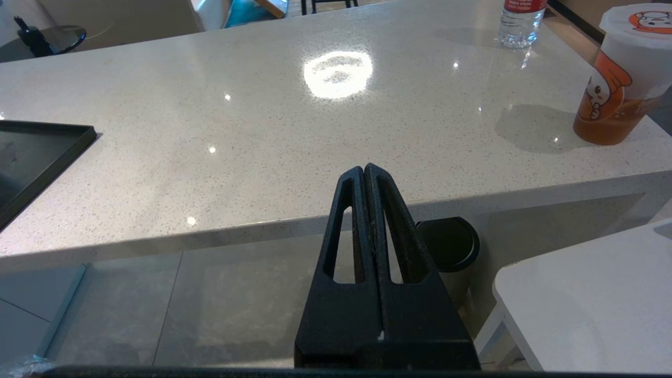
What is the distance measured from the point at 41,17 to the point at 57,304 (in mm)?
1679

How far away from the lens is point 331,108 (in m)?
0.52

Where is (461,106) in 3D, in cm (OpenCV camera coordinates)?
(18.3, -12.7, 49.6)

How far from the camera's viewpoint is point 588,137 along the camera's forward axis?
1.412 ft

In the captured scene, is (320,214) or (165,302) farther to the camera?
(165,302)

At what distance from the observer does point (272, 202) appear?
1.344ft

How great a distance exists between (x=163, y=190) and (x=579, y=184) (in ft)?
1.72

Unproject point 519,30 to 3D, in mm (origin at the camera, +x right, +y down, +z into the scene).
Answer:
(304, -271, 554)

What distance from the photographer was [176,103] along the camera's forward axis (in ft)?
1.92

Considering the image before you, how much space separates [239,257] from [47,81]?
80.7 centimetres

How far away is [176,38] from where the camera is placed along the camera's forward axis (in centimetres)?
77.3

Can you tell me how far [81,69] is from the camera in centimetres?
72.1

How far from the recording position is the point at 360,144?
18.25 inches

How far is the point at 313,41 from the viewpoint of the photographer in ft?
2.21

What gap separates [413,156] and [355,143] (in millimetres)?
81

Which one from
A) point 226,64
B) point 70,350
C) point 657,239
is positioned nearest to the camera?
point 657,239

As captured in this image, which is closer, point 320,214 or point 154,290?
point 320,214

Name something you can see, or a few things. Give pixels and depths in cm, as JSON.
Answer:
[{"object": "liner", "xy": [451, 243], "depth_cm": 91.9}, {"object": "white table", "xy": [588, 310], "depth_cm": 38.6}]
